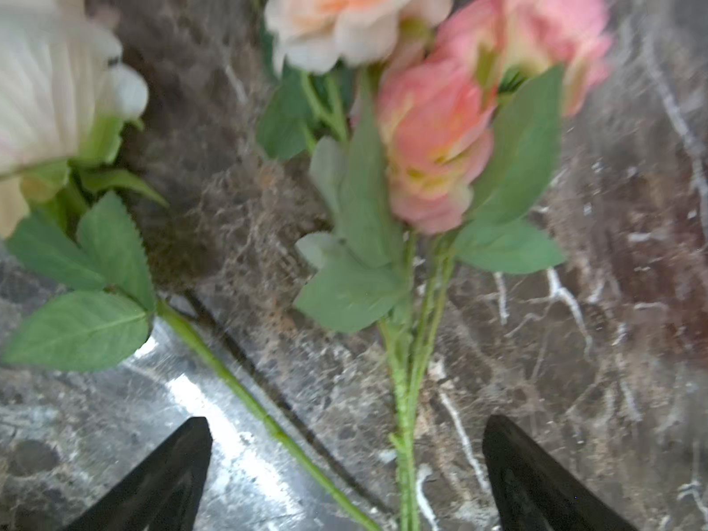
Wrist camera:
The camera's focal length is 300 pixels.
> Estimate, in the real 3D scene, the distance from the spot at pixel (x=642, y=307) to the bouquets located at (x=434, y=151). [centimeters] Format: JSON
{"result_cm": 25.0}
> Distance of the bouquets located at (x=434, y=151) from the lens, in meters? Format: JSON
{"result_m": 0.113}
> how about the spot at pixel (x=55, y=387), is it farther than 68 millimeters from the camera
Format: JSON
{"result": true}
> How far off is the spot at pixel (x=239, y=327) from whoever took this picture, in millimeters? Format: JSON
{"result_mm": 145}
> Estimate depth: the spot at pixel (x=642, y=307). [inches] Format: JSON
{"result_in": 9.7}
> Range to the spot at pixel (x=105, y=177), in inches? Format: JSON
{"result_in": 4.5}
